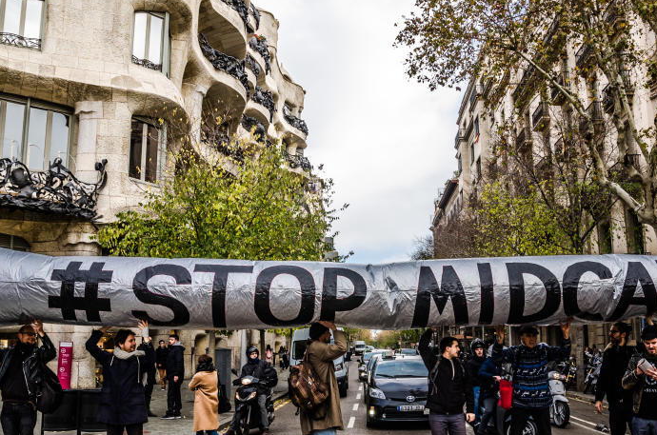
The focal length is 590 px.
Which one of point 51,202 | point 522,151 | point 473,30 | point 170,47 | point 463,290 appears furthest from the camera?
point 522,151

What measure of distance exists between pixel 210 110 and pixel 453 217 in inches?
1093

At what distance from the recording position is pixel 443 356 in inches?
289

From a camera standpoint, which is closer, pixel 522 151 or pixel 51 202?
pixel 51 202

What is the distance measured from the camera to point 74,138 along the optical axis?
67.4ft

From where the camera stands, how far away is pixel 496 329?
883 cm

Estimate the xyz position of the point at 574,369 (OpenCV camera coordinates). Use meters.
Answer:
(9.95, 6.16, 23.17)

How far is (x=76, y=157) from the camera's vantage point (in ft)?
66.2

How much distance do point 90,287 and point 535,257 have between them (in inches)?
201

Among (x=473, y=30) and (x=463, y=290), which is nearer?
(x=463, y=290)

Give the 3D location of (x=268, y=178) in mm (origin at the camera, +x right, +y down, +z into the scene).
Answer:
(-1889, -1238, 19294)

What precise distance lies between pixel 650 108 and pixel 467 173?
163 feet

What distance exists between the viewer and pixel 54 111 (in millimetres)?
20499

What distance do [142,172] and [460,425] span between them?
16.8 m

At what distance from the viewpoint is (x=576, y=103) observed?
15.3 meters

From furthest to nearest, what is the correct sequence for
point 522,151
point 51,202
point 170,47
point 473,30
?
point 522,151, point 170,47, point 51,202, point 473,30

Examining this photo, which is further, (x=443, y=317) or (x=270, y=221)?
(x=270, y=221)

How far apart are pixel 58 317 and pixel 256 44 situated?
31.1 m

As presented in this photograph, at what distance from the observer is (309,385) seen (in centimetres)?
675

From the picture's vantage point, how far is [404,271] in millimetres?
6750

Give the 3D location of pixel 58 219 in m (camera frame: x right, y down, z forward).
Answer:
(-8.49, 0.08, 19.31)

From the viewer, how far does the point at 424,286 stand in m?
6.55

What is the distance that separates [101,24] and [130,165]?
185 inches
